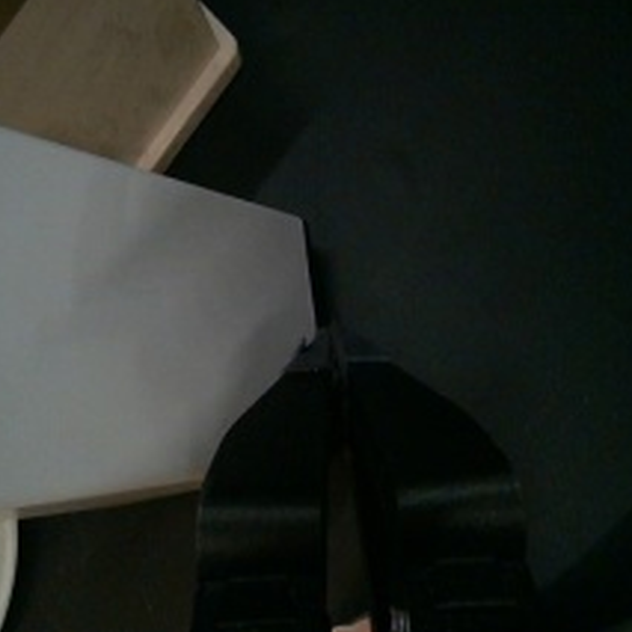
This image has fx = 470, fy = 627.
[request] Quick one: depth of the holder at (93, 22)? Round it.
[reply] 7 in
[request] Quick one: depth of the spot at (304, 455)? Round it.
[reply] 3 in
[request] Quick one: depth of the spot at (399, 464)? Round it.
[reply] 3 in
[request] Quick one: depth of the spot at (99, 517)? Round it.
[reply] 8 in
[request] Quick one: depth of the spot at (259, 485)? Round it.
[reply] 3 in
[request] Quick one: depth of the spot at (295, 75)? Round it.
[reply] 9 in
